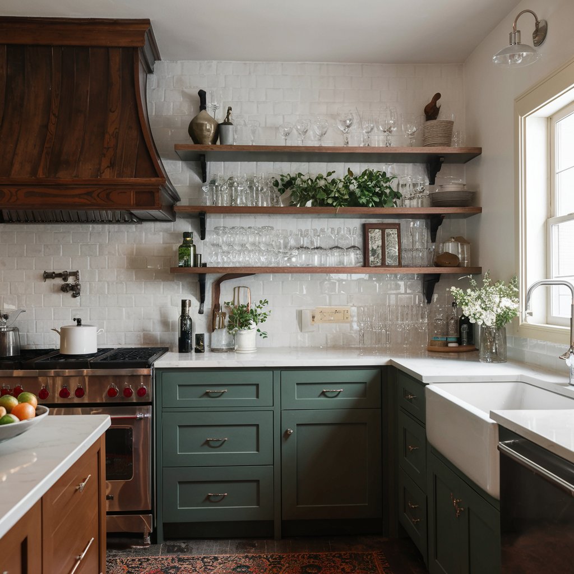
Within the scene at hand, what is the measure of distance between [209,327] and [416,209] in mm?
1534

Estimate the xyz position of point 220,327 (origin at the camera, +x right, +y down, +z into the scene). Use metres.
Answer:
(-0.43, 0.26, 3.35)

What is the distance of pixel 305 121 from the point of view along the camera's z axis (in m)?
3.37

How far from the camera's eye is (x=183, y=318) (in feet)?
10.7

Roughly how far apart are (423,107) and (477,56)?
1.46 feet

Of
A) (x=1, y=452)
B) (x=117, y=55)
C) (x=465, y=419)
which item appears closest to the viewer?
(x=1, y=452)

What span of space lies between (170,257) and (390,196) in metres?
1.48

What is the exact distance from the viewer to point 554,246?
272cm

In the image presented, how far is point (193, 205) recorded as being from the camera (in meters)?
3.42

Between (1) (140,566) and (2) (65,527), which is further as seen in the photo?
(1) (140,566)

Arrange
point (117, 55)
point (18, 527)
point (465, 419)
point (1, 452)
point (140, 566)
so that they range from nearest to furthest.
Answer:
point (18, 527) → point (1, 452) → point (465, 419) → point (140, 566) → point (117, 55)

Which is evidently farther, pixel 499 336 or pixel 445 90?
pixel 445 90

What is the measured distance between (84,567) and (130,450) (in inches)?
51.1

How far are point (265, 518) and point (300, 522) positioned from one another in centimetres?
20

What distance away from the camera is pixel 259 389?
9.37ft

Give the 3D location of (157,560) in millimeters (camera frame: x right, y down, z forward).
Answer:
(-656, 1390, 2668)

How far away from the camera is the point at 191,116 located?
138 inches

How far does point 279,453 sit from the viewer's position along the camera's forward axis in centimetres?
286

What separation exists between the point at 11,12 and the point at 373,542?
3560mm

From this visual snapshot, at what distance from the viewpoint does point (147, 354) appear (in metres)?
3.04

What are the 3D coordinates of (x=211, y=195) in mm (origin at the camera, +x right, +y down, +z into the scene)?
(-476, -575, 3316)

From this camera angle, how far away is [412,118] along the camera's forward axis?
3.58 meters

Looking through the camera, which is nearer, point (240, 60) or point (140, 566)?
point (140, 566)
